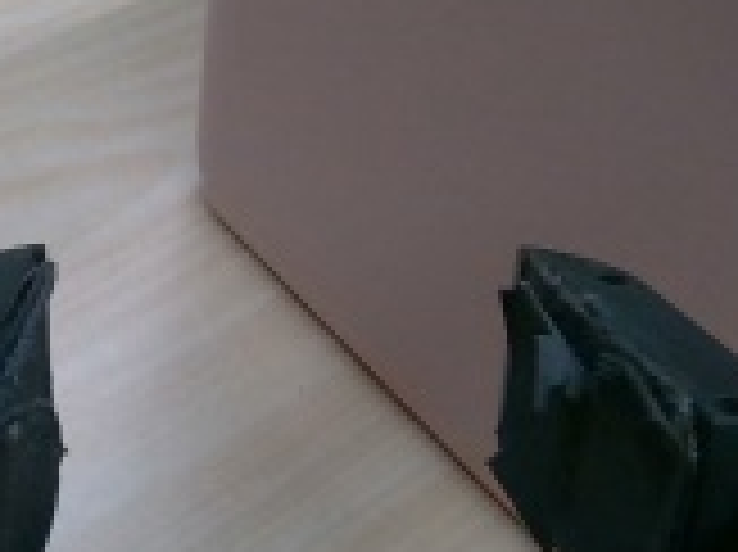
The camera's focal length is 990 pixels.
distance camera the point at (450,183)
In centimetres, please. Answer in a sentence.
The point at (450,183) lies at roughly 16.3 cm from the camera.
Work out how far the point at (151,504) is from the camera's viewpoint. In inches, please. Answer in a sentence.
The point at (151,504) lies at roughly 7.2 in from the camera.
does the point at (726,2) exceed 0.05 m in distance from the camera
Yes.
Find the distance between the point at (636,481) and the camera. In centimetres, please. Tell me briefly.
The depth of the point at (636,481) is 8.4 cm.
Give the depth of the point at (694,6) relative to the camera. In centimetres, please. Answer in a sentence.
The estimated depth of the point at (694,6) from the camera is 11.9 cm.
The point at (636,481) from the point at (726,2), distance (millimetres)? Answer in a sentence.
The vector from the point at (636,481) to the point at (726,2) has a length of 59 mm.
